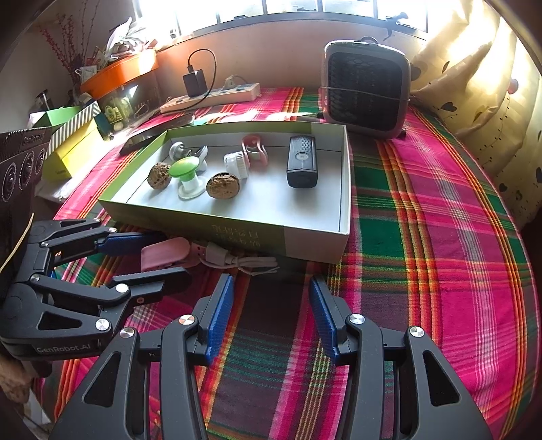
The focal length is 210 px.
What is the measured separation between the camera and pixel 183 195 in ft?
0.65

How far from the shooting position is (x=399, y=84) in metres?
0.17

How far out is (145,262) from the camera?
135mm

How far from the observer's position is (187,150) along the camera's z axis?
26.5 centimetres

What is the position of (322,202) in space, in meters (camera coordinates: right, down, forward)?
(0.046, -0.021, 0.173)

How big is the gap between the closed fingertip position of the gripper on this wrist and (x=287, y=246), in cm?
2.7

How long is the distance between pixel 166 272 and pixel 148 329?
0.05 meters

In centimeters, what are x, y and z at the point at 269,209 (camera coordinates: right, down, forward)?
(0.0, -1.5, 17.6)

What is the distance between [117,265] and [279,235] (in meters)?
0.16

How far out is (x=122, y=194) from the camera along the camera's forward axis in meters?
0.20

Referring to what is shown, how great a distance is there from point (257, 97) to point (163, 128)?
215 millimetres

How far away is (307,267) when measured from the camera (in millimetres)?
141

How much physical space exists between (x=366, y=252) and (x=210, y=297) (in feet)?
0.36

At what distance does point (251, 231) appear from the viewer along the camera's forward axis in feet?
0.42

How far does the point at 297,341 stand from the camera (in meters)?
0.11

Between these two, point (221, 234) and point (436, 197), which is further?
point (436, 197)

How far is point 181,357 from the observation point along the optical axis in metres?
0.06

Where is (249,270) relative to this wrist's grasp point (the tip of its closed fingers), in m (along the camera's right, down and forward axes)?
(-0.015, -0.006, 0.013)

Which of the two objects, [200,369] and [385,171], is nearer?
[200,369]

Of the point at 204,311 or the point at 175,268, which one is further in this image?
the point at 175,268

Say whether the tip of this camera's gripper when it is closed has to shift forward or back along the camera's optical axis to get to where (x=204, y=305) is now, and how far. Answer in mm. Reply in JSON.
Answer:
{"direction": "back", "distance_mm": 41}

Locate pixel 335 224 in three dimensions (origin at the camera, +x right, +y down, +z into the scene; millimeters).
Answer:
(52, -2, 158)

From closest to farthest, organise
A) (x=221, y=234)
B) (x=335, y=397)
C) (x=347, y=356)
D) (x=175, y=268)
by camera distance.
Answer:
(x=347, y=356), (x=335, y=397), (x=175, y=268), (x=221, y=234)

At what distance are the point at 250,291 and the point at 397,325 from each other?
0.10m

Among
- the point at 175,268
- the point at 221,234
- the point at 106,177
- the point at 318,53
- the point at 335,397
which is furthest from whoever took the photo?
the point at 318,53

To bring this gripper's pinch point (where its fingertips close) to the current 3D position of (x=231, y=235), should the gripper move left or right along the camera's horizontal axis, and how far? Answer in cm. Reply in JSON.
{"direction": "left", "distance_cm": 2.7}

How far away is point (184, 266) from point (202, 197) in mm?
80
